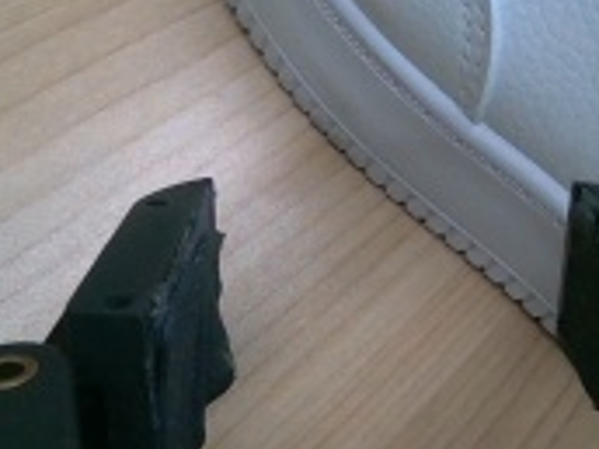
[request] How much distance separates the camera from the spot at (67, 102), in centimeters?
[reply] 14.2cm
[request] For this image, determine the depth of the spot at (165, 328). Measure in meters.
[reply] 0.076m
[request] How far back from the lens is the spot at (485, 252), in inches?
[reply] 5.7in
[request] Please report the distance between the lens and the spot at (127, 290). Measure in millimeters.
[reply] 77mm
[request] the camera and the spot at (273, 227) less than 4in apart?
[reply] no
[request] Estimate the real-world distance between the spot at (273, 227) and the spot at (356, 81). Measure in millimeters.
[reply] 31mm
